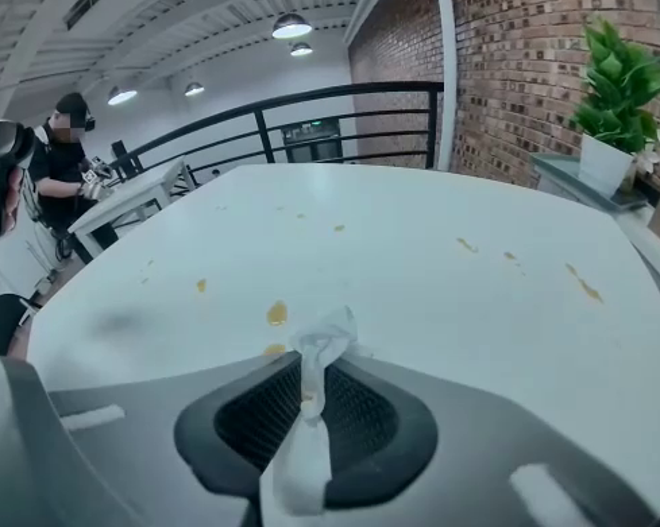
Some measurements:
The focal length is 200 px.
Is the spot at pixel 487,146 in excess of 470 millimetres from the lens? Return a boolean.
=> true
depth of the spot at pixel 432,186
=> Around 250 millimetres.
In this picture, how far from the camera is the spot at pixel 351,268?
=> 161 millimetres from the camera.
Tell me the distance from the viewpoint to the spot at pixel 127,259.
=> Looks like 220 millimetres.
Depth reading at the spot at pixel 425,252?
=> The depth is 164 millimetres.
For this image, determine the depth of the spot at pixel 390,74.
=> About 2002 millimetres.
